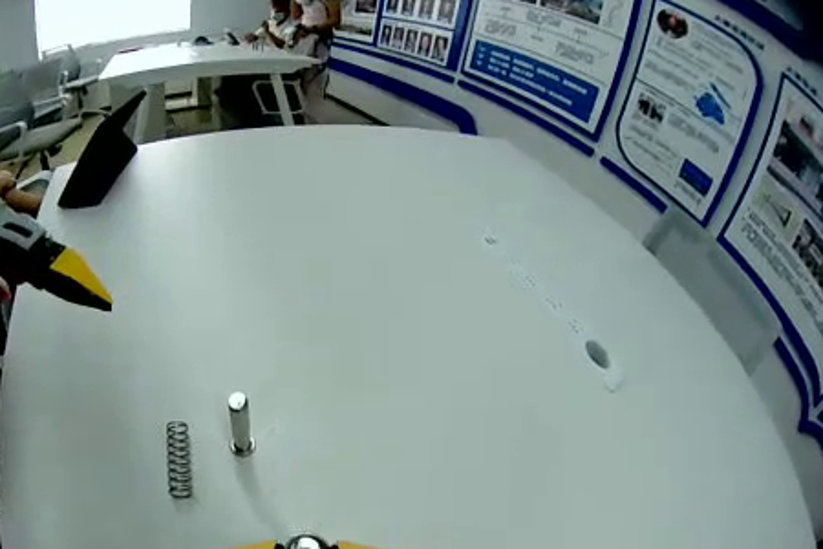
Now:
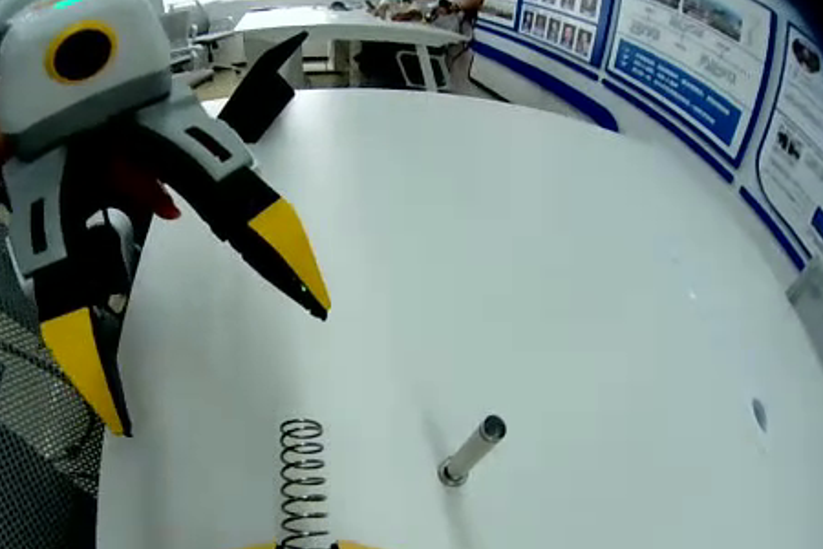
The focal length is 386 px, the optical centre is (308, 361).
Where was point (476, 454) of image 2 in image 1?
[240, 425]
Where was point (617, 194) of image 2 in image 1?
[433, 191]
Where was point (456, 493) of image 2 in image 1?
[248, 464]
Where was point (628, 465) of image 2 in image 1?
[422, 422]
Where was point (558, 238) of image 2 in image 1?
[356, 244]
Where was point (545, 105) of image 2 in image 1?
[401, 112]
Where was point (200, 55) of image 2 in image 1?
[69, 104]
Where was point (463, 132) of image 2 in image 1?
[282, 163]
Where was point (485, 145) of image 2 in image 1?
[300, 171]
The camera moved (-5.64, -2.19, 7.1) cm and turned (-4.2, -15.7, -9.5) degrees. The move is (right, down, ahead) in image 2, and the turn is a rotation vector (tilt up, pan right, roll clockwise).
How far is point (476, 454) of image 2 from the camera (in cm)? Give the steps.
In image 1: (240, 425)
Lens distortion: too large to triangulate
Depth ~ 15.5 cm
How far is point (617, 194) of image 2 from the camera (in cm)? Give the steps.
In image 1: (433, 191)
Lens distortion: too large to triangulate
Depth ~ 37.6 cm
